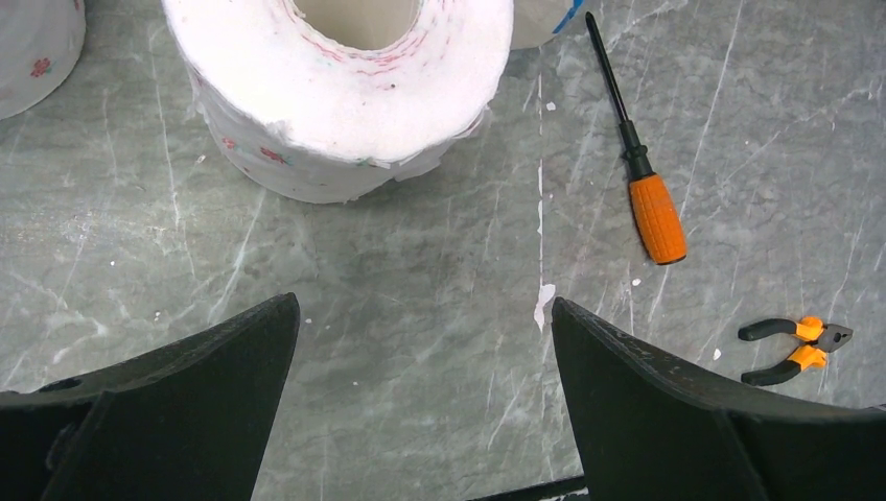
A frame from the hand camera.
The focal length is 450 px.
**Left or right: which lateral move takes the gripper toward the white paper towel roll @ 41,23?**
Left

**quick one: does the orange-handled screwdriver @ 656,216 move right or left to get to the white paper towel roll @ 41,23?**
Left

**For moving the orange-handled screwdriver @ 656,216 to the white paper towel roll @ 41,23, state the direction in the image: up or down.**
Up

